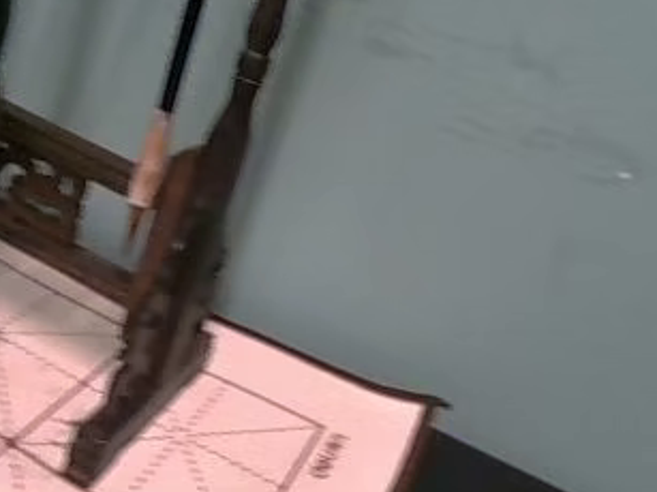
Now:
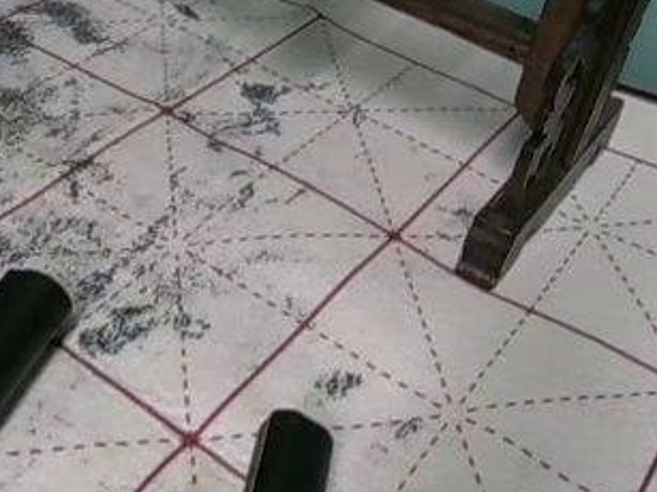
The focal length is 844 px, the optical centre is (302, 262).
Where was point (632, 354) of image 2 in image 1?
out of view
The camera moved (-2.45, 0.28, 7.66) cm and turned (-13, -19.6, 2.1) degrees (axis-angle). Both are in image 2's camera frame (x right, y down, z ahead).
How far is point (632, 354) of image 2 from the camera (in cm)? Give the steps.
Same point in image 1: out of view, so can't triangulate
Estimated depth ≈ 24.7 cm
